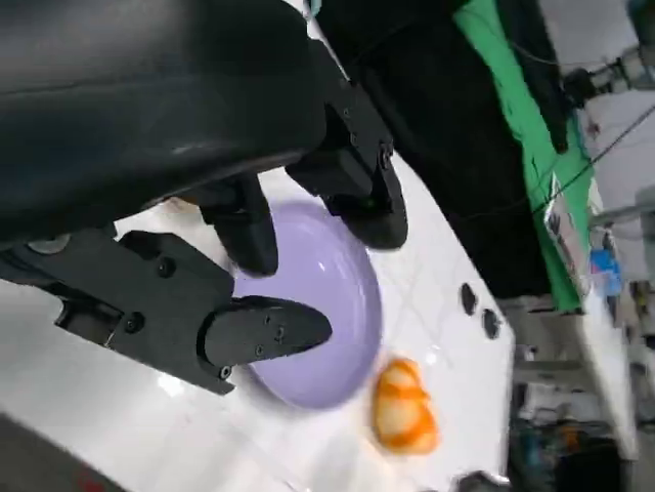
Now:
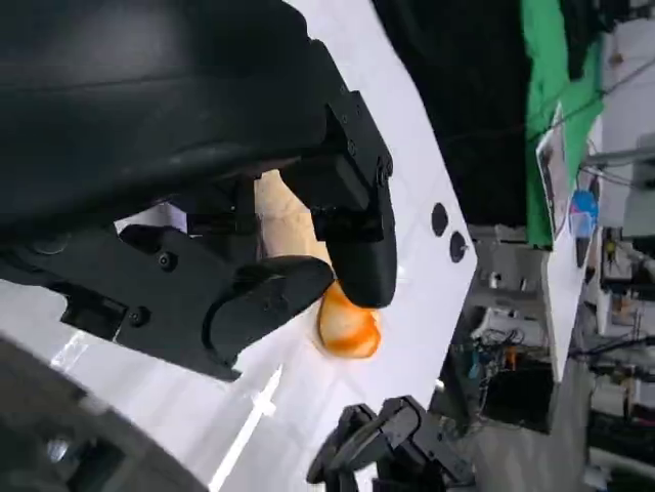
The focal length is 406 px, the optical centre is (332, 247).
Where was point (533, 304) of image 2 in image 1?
[577, 374]
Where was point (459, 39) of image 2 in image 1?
[450, 135]
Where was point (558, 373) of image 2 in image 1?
[627, 448]
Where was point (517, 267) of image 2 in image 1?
[549, 336]
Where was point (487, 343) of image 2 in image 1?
[540, 424]
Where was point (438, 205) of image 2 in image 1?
[464, 286]
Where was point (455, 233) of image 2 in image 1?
[486, 310]
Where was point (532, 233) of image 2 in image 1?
[560, 299]
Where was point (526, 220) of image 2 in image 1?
[550, 287]
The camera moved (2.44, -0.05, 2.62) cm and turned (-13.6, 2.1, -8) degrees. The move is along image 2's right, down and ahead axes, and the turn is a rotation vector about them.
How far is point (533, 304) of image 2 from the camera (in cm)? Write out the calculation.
In image 1: (577, 374)
Lens distortion: small
Corrected for the turn = (577, 374) rotated by (13.6, -2.1, 8) degrees = (533, 302)
Disparity in y = 302 − 304 = -2 px, too small to triangulate
Depth by eye ≈ 131.7 cm
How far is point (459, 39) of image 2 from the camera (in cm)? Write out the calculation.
In image 1: (450, 135)
Lens distortion: small
Corrected for the turn = (450, 135) rotated by (13.6, -2.1, 8) degrees = (467, 43)
Disparity in x = 467 − 459 = 8 px, too small to triangulate
Depth by eye ≈ 77.6 cm
